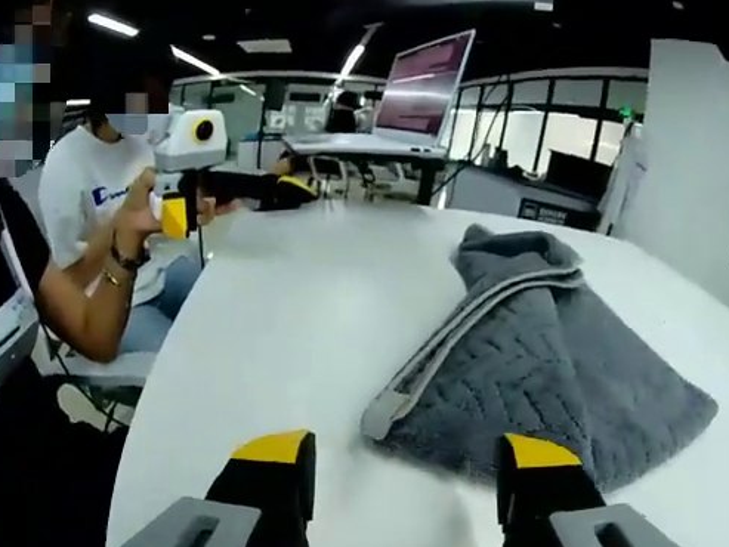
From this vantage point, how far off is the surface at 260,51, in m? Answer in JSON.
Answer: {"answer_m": 4.600}
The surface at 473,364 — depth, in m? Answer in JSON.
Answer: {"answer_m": 0.167}
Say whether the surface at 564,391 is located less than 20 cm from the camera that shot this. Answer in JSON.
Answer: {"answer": true}
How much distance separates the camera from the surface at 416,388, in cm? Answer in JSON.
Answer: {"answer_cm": 15.8}
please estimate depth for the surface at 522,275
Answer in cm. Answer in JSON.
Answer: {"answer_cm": 23.1}
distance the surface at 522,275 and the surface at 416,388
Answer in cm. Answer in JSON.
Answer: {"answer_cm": 13.9}
